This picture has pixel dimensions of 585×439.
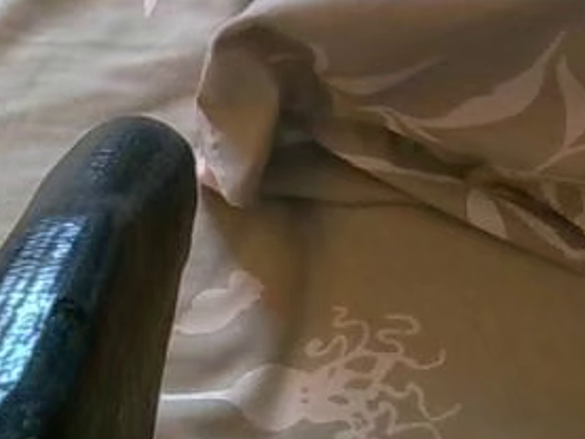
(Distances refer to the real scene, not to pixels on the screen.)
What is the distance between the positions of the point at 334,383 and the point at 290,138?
93 mm

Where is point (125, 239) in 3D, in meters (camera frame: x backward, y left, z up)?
(-0.077, 0.015, -0.002)

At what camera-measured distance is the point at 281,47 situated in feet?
0.94

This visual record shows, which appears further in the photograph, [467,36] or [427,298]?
[427,298]

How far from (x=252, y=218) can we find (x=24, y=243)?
0.822ft

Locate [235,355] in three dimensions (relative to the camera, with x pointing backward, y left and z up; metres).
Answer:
(-0.301, 0.019, -0.047)

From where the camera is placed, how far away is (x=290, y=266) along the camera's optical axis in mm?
316

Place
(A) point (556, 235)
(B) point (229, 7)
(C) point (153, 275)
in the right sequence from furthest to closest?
(B) point (229, 7) > (A) point (556, 235) > (C) point (153, 275)

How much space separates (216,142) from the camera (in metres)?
0.32

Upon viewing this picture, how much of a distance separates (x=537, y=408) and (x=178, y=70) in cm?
19.6

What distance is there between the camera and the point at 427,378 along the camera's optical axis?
0.29 meters

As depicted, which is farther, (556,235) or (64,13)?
(64,13)

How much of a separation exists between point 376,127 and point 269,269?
6.5cm

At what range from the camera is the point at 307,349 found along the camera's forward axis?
0.992 ft

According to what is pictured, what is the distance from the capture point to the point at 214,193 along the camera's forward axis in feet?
1.08

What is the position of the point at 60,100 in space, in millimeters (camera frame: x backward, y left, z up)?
(-356, 96, 50)

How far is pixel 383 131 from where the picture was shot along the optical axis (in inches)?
12.14

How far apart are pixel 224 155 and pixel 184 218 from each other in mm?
212

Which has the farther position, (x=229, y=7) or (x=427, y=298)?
(x=229, y=7)

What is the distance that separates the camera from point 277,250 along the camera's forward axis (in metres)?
0.32

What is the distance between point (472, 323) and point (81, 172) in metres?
0.23

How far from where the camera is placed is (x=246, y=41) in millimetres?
291

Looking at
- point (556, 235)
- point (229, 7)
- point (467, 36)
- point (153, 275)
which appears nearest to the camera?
point (153, 275)
